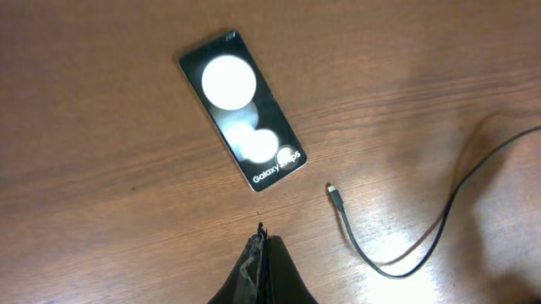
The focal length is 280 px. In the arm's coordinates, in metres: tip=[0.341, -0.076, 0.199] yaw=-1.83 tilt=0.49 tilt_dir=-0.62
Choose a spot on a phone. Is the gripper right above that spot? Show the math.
Phone: at (218, 66)
Where the gripper would land: (235, 182)
Offset right in the image ≈ -0.019 m
Offset up in the image ≈ 0.124 m
Image right, in the arm's axes = (cos(yaw), sin(yaw)) = (cos(-1.83), sin(-1.83)) = (-0.256, -0.967)
Image up, in the arm's axes = (-sin(yaw), cos(yaw)) = (0.967, -0.256)
Move = offset right × image right + offset up × image up = -0.019 × (-0.256, -0.967) + 0.124 × (0.967, -0.256) = (0.125, -0.013) m
Target = tip + move = (0.341, -0.076) + (0.125, -0.013) = (0.466, -0.089) m
Distance to move = √(0.125² + (-0.013)²) = 0.126 m
Lined up (within 0.02 m)? 0.126 ≥ 0.02, so no
